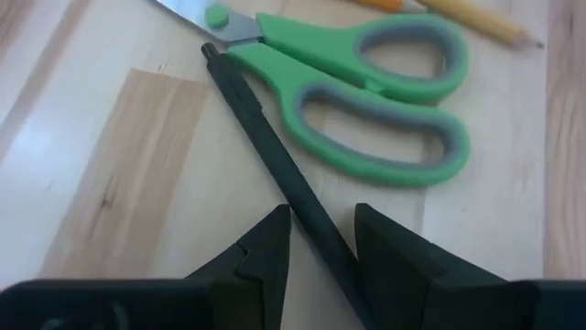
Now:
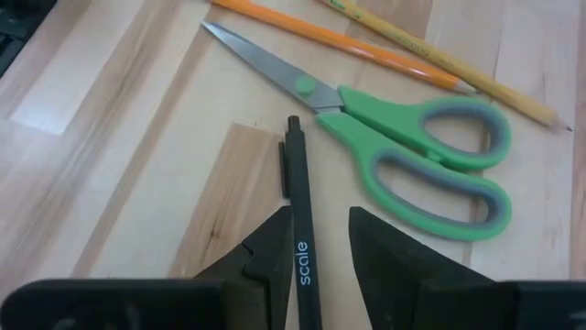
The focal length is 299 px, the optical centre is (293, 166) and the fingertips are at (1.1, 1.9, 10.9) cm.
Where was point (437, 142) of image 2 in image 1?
[377, 69]
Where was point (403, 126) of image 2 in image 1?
[335, 54]
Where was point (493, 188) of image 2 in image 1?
[451, 121]
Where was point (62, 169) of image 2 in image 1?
out of view
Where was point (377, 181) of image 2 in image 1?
[304, 123]
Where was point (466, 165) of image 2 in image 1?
[414, 93]
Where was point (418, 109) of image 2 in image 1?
[355, 32]
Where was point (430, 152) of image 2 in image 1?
[370, 82]
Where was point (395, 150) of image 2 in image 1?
[327, 84]
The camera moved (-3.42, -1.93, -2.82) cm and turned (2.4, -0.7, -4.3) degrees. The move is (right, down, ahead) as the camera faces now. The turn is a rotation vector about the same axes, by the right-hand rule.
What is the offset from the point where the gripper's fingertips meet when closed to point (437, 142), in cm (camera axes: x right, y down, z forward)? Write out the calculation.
In image 1: (377, 69)
Lens distortion: small
Corrected for the turn = (377, 69) rotated by (-2.4, 0.7, 4.3) degrees = (386, 89)
Shift in y = 89 - 142 = -53 px
Pixels from centre = 89 - 166 = -77 px
Depth = (focal length * move down - pixels from centre * move ahead) / shift = (299 * (-1.93) - (-77) * (-2.82)) / (-53) = (-577.07 - 217.14) / (-53) = -794.21 / (-53) = 15.0 cm
Right of the camera = (x - centre x) * depth / focal length = (437 - 293) * 15.0 / 299 = 7.2 cm
Down from the camera = (y - centre y) * depth / focal length = (142 - 166) * 15.0 / 299 = -1.2 cm
Offset = (right, down, depth) - fingertips = (7.2, -1.2, 15.0) - (1.1, 1.9, 10.9) = (6.1, -3.1, 4.1) cm
Between the fingers? no
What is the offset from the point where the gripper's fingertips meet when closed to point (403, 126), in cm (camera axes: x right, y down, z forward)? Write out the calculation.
In image 1: (335, 54)
Lens distortion: small
Corrected for the turn = (335, 54) rotated by (-2.4, 0.7, 4.3) degrees = (346, 71)
Shift in x = 346 - 403 = -57 px
Pixels from centre = 346 - 293 = 53 px
Depth = (focal length * move right - pixels from centre * move ahead) / shift = (299 * (-3.42) - 53 * (-2.82)) / (-57) = (-1022.58 - (-149.46)) / (-57) = -873.12 / (-57) = 15.3 cm
Right of the camera = (x - centre x) * depth / focal length = (403 - 293) * 15.3 / 299 = 5.6 cm
Down from the camera = (y - centre y) * depth / focal length = (126 - 166) * 15.3 / 299 = -2.0 cm
Offset = (right, down, depth) - fingertips = (5.6, -2.0, 15.3) - (1.1, 1.9, 10.9) = (4.5, -3.9, 4.4) cm
Between the fingers? no
